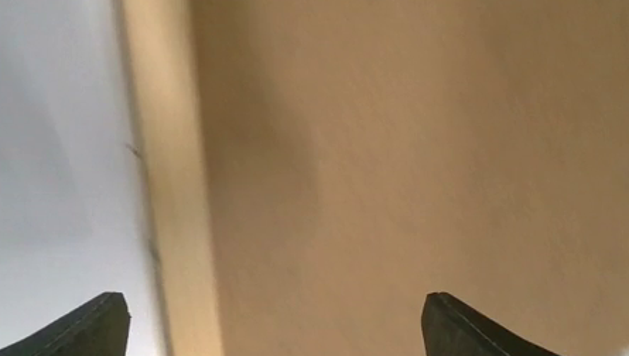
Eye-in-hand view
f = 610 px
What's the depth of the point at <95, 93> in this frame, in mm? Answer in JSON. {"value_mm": 163}
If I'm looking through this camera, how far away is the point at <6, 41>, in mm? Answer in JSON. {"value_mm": 151}
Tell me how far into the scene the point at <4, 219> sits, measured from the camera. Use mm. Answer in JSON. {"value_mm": 165}
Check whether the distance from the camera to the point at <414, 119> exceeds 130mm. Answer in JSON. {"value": true}
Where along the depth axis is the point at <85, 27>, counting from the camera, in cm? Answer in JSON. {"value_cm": 16}
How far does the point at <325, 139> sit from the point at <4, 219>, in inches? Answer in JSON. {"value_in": 4}
